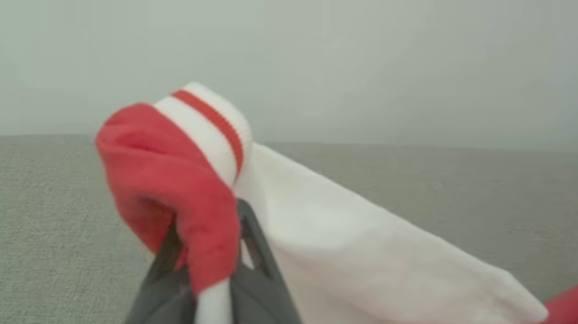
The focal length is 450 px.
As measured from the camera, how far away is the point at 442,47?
1.664 ft

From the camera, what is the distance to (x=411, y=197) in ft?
1.118

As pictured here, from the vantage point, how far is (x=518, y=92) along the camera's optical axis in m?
0.542

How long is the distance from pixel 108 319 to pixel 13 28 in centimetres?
38.3

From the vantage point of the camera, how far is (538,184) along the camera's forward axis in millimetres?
377

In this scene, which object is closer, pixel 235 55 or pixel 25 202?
pixel 25 202

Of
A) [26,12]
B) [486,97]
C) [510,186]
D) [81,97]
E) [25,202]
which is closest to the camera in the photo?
[25,202]

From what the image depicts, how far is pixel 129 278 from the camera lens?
22.9cm

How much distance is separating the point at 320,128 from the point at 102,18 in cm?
27.1

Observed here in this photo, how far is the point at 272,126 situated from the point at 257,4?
0.137 metres

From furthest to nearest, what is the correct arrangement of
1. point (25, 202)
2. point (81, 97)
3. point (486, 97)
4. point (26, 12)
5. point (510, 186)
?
point (486, 97)
point (81, 97)
point (26, 12)
point (510, 186)
point (25, 202)

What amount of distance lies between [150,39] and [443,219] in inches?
13.23

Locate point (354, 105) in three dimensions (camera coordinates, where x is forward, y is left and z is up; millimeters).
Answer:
(527, -72, 63)

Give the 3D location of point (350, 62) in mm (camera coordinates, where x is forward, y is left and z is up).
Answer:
(503, -64, 106)

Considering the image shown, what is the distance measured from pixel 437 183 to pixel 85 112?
380 millimetres

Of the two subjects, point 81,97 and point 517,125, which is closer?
point 81,97

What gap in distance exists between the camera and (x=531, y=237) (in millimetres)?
310

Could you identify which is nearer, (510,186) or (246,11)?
(510,186)

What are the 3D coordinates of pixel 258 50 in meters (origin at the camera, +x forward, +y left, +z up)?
(0.484, 0.033, 0.119)

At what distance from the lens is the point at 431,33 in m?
0.498

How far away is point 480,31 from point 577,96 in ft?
0.479

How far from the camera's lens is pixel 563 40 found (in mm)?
517

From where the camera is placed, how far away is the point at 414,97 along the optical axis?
1.741ft
